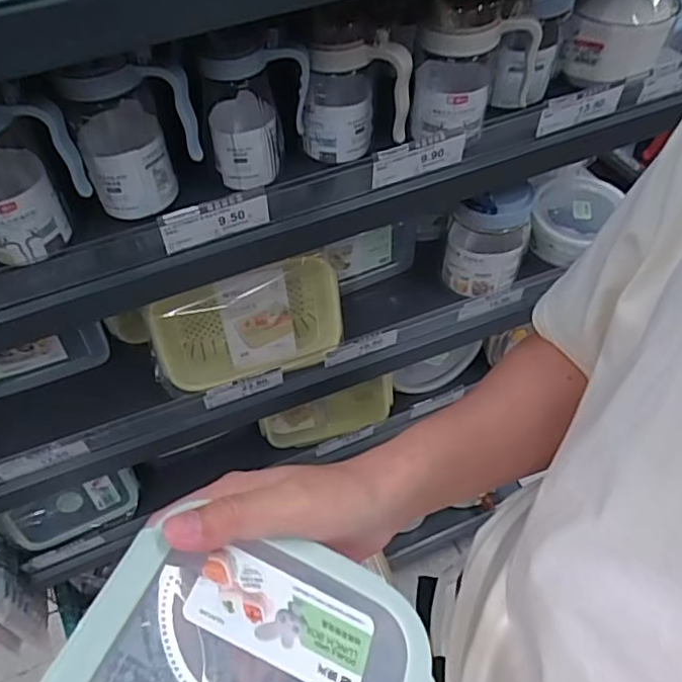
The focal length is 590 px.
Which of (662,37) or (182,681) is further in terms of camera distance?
(662,37)

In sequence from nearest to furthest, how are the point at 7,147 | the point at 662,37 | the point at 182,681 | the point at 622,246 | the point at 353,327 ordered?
the point at 182,681
the point at 622,246
the point at 7,147
the point at 662,37
the point at 353,327

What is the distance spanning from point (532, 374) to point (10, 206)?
430mm

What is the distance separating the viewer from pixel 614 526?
0.948ft

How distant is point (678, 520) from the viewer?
26.1cm

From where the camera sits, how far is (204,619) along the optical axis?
253 mm

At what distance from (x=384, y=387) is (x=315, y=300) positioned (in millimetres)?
318

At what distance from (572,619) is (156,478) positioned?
2.363ft

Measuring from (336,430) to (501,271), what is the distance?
0.364 m

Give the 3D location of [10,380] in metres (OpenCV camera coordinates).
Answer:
(-0.423, 0.051, 0.732)

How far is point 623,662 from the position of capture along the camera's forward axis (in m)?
0.291

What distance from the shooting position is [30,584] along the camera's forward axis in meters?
0.868

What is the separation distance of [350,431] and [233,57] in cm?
62.4

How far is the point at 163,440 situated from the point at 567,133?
1.886 feet

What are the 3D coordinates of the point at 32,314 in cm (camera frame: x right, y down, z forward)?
(-27.1, -2.4, 50.4)

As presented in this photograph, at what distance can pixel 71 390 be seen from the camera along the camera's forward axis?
78.9 centimetres

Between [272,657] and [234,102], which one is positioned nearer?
[272,657]

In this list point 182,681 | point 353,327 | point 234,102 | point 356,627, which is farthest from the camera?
point 353,327

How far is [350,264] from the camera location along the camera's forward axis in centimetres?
81.2

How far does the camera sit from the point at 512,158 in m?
0.621

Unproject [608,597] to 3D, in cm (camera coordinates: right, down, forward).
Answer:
(12.8, 12.4, 29.5)

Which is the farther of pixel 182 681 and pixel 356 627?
pixel 356 627

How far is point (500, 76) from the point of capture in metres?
0.634
